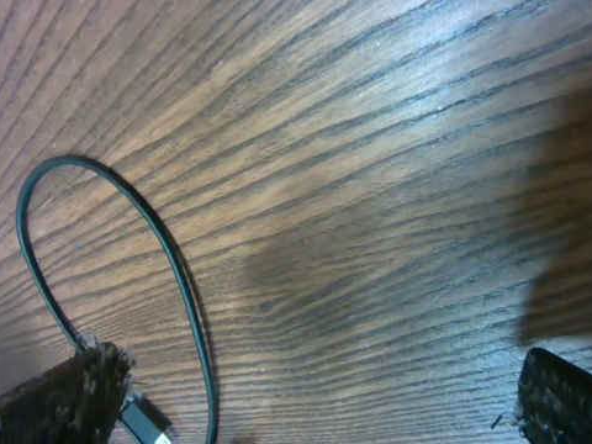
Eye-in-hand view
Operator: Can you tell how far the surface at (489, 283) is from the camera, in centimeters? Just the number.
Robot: 10.1
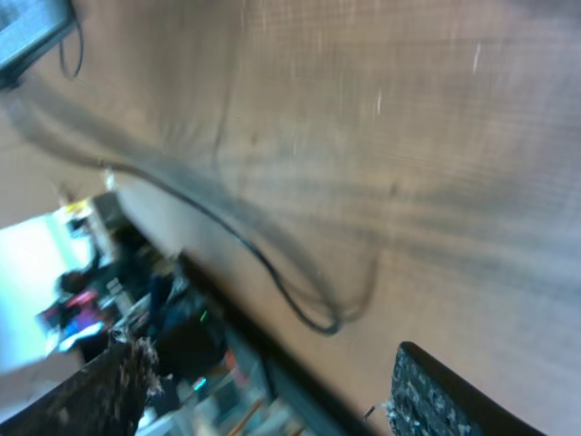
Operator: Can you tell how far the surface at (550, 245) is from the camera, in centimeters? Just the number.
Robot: 12.4
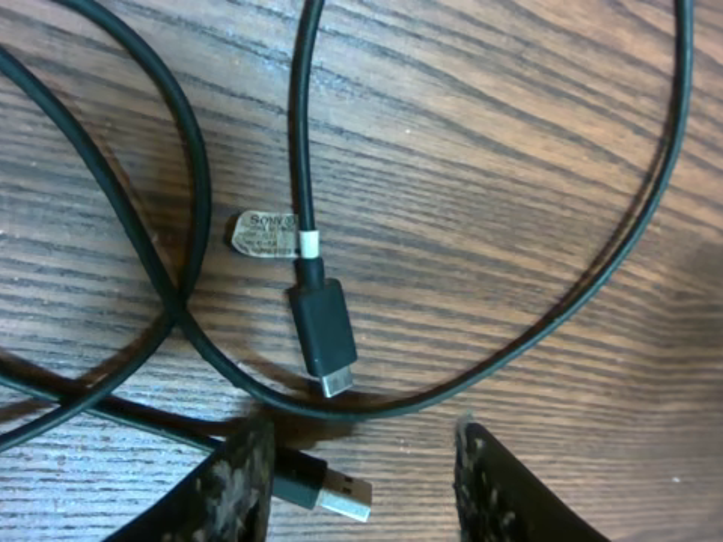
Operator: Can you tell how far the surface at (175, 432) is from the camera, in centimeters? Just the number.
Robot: 11.6
